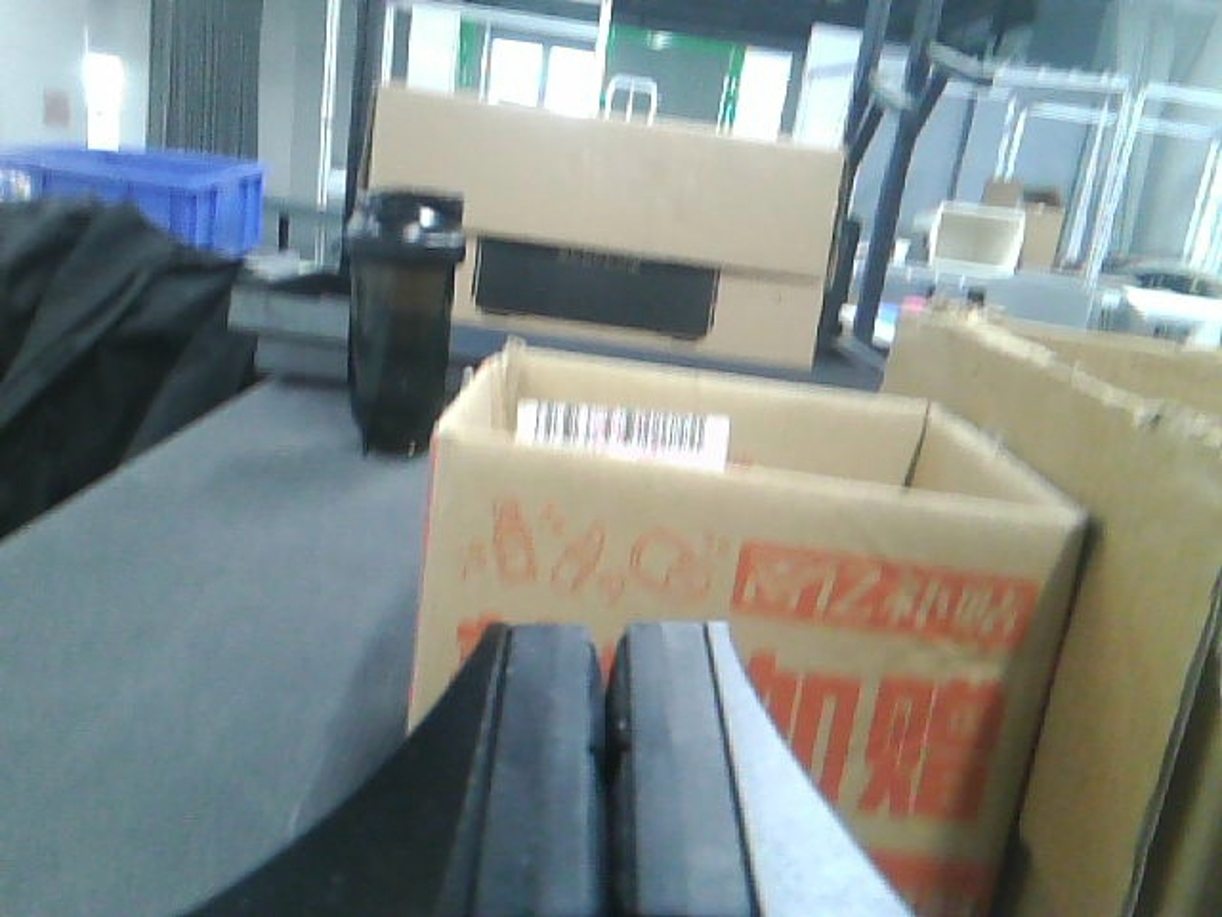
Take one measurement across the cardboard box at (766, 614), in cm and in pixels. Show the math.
True size ≈ 20.9 cm
Endpoints: (429, 524), (1043, 689)
Size in the image = √((1043 - 429)² + (689 - 524)²) = 636 px
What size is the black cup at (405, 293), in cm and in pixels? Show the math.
True size ≈ 20.9 cm
Endpoints: (405, 191), (405, 453)
Size in the image = 453 - 191 = 262 px
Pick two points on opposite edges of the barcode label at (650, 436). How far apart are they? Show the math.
True size ≈ 10.0 cm
Endpoints: (518, 425), (728, 443)
Size in the image = √((728 - 518)² + (443 - 425)²) = 211 px
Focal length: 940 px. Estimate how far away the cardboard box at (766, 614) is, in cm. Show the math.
Depth = focal length · true size / size in the image = 940 · 20.9 / 636 = 30.9 cm
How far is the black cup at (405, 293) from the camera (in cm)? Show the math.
Depth = focal length · true size / size in the image = 940 · 20.9 / 262 = 75.0 cm
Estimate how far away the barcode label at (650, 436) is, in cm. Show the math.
Depth = focal length · true size / size in the image = 940 · 10.0 / 211 = 44.5 cm
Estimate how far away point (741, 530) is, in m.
0.301
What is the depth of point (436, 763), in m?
0.079
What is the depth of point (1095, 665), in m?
0.293
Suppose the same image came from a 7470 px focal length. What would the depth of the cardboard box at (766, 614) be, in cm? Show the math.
Depth = focal length · true size / size in the image = 7470 · 20.9 / 636 = 245.5 cm
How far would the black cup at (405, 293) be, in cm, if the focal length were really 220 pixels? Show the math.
Depth = focal length · true size / size in the image = 220 · 20.9 / 262 = 17.5 cm
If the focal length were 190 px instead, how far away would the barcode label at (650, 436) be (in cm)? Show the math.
Depth = focal length · true size / size in the image = 190 · 10.0 / 211 = 9.0 cm
